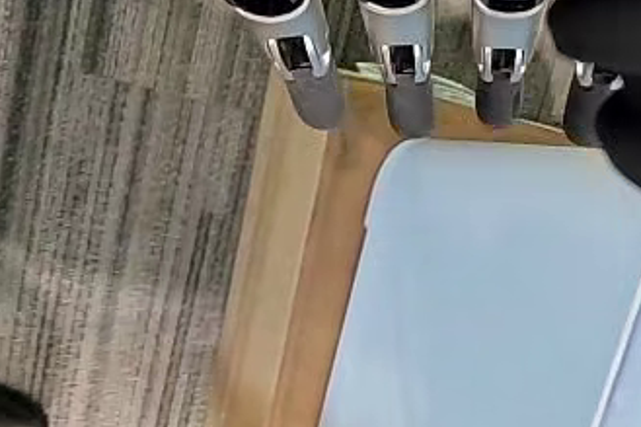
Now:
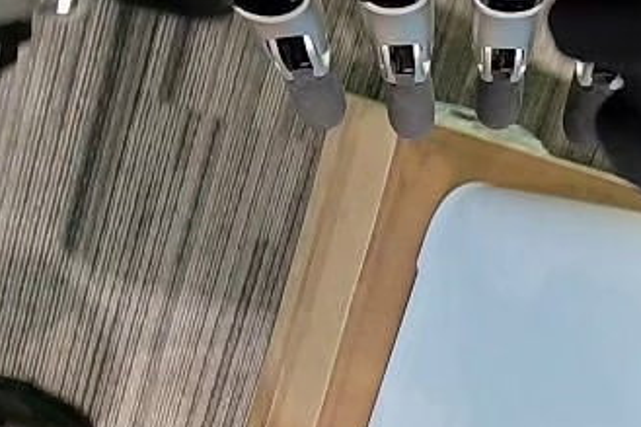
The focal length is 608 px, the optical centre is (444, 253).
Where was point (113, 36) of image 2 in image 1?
[26, 5]
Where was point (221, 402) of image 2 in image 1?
[178, 380]
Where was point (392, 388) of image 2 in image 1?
[348, 348]
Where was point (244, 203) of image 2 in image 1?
[184, 176]
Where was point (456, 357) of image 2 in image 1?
[408, 310]
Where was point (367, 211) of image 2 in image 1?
[309, 173]
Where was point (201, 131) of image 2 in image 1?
[131, 102]
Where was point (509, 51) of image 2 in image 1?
on the gripper
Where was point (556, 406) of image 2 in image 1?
[503, 345]
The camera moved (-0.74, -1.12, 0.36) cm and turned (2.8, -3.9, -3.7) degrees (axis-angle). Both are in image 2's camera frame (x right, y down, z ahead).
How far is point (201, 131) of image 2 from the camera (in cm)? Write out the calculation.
Same point in image 1: (131, 102)
Lens distortion: small
Without the rotation = (131, 102) rotated by (-2.8, 3.9, 3.7) degrees = (194, 120)
Disparity in y = 120 - 131 = -11 px
Pixels from centre = 120 - 253 = -133 px
Depth = (focal length * move down - pixels from centre * move ahead) / disparity = (608 * (-1.12) - (-133) * 0.36) / (-11) = (-680.96 - (-47.88)) / (-11) = -633.08 / (-11) = 57.6 cm
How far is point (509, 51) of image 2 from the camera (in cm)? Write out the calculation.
Same point in image 1: it moves with the camera, so can't triangulate
Depth ≈ 16.2 cm
